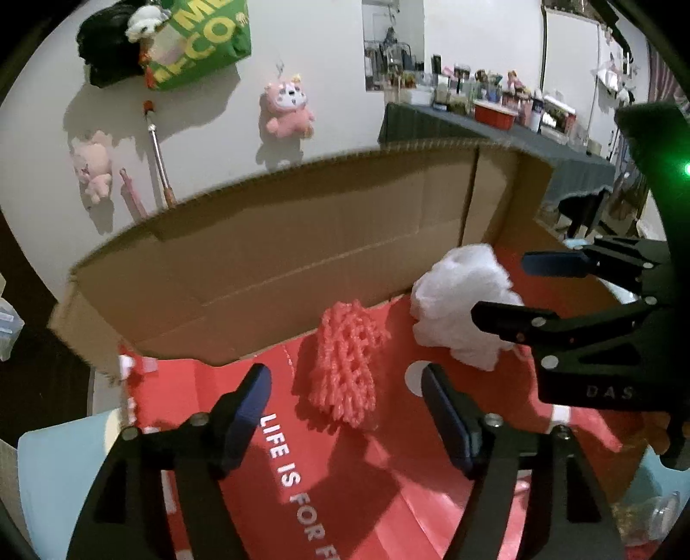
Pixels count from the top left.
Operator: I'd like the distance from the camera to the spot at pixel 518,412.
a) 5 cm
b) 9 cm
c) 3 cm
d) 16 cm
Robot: d
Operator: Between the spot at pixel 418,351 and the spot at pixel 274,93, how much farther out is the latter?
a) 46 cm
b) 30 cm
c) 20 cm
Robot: a
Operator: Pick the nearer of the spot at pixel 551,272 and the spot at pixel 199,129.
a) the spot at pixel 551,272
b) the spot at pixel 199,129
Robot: a
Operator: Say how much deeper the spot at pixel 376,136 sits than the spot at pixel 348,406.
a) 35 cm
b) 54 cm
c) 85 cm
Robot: c
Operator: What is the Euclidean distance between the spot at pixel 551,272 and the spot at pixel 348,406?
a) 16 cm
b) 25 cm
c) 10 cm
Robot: a
